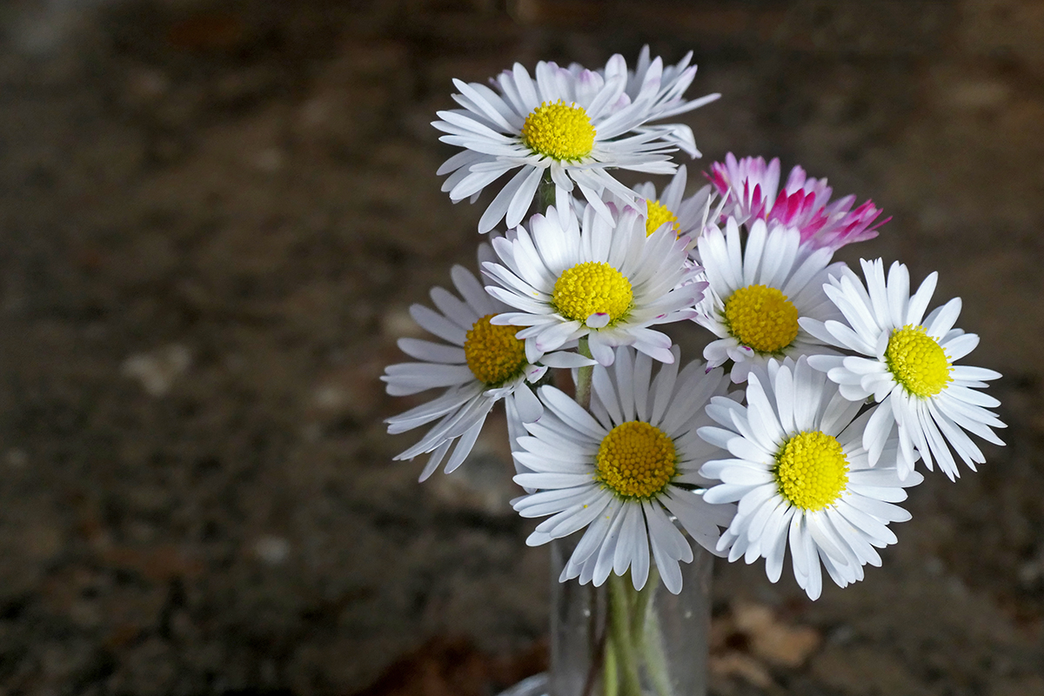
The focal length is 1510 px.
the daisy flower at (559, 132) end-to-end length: 3.0cm.
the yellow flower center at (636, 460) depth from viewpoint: 15.6cm.
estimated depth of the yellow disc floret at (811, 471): 14.9cm.
